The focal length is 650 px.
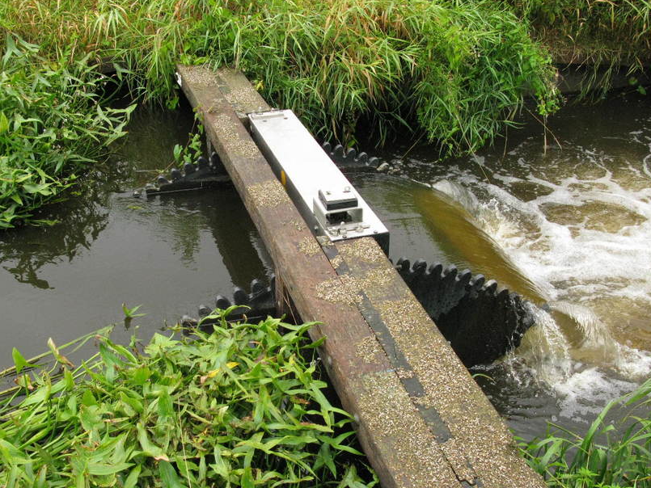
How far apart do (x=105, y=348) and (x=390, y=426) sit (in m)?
1.07

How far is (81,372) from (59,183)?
1.75m

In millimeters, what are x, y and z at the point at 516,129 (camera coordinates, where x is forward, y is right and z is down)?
(5785, 1684, -1011)

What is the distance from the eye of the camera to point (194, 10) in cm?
508

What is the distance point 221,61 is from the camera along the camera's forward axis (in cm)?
480

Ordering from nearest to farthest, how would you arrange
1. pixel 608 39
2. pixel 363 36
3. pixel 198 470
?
pixel 198 470, pixel 363 36, pixel 608 39

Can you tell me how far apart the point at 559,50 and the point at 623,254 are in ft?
7.79

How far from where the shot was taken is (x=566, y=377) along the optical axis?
3.49 meters

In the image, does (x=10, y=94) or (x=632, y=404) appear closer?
(x=632, y=404)

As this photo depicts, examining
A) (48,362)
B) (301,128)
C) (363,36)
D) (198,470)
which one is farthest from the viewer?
(363,36)

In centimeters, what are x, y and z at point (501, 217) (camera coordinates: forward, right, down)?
(475, 128, -19)

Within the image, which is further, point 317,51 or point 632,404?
point 317,51

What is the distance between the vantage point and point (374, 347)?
2.26m

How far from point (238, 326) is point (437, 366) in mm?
798

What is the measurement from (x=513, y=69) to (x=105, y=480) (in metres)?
4.55

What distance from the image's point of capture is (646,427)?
2.45m

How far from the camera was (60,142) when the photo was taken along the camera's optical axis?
14.8 feet

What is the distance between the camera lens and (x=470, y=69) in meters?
5.15

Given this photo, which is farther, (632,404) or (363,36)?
(363,36)

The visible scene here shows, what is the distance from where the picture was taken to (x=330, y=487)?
2263 mm

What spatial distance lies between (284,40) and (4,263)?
2.53 metres

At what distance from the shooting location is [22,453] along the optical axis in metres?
1.96

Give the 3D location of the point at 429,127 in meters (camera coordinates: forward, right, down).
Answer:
(5.01, 0.79, -0.90)
